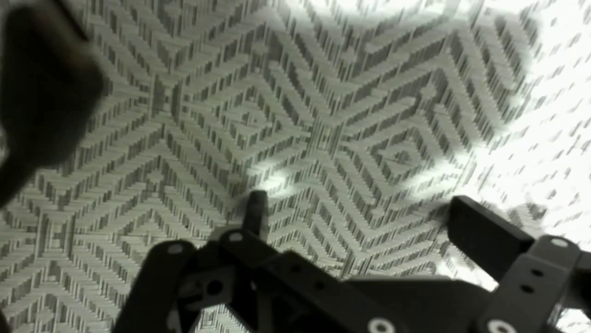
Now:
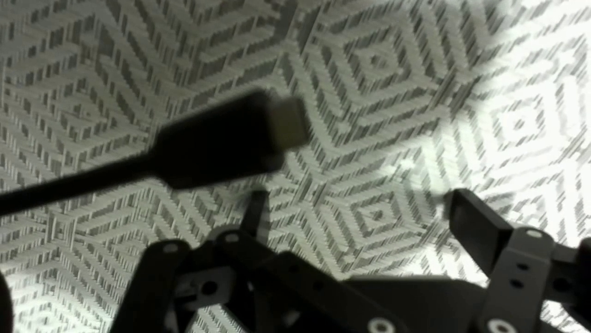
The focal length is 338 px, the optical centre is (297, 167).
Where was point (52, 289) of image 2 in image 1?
hidden
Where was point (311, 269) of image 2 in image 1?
on the gripper
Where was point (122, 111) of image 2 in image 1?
[447, 112]
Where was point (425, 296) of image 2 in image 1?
on the gripper
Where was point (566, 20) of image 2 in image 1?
out of view
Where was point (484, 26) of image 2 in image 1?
out of view
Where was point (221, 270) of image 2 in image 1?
on the gripper
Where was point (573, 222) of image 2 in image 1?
out of view
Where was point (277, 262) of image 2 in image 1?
on the gripper
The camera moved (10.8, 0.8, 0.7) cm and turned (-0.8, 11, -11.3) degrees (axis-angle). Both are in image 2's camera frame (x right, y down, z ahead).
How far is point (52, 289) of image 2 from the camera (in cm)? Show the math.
In image 1: hidden, so can't triangulate
Depth ≈ 17.7 cm
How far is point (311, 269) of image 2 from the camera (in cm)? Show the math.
In image 1: it moves with the camera, so can't triangulate
Depth ≈ 9.1 cm
